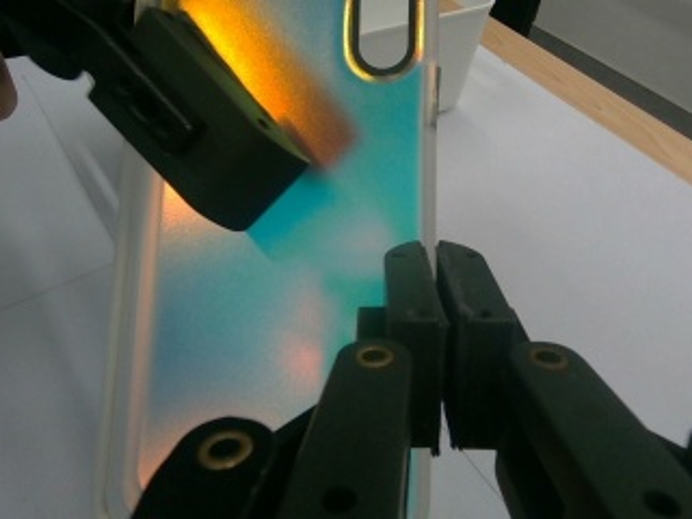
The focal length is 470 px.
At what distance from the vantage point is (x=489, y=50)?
515 mm

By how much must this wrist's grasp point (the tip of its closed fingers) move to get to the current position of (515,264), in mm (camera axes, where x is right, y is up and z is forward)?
(94, 5, 192)

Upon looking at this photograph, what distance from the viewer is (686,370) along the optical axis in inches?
10.19

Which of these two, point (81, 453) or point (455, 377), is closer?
point (455, 377)

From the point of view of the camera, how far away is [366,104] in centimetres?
10.9

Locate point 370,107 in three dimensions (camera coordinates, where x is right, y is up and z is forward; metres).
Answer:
(0.006, 0.036, 0.109)

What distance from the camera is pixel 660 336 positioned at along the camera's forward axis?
0.272 m

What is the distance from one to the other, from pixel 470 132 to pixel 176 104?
1.023ft

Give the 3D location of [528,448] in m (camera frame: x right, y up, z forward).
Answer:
(0.026, -0.027, 0.065)

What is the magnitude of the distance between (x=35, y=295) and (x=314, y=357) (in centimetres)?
24.0

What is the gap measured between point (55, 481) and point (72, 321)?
0.273ft

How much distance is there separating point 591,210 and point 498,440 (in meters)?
0.314

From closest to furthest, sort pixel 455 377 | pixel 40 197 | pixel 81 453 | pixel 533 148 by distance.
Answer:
pixel 455 377 < pixel 81 453 < pixel 40 197 < pixel 533 148

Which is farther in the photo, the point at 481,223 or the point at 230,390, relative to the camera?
the point at 481,223

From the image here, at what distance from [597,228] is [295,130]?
289 mm

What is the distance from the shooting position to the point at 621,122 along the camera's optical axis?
1.459ft

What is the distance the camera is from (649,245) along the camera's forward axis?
319 mm

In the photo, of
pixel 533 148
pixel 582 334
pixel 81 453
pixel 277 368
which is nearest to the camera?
pixel 277 368

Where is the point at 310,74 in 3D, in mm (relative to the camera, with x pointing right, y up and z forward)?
(-8, 44, 111)

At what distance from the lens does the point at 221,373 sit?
10.3cm

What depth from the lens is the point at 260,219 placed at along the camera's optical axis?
0.363ft

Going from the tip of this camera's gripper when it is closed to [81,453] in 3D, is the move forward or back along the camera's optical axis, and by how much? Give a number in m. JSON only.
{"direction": "forward", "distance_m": 0.114}

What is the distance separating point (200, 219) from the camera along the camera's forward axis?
0.365 feet

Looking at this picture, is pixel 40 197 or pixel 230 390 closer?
pixel 230 390

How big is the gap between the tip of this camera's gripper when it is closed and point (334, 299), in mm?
22

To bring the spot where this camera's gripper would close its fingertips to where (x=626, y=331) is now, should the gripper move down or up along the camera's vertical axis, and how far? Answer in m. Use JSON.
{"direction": "down", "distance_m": 0.036}

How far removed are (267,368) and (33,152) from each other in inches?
13.02
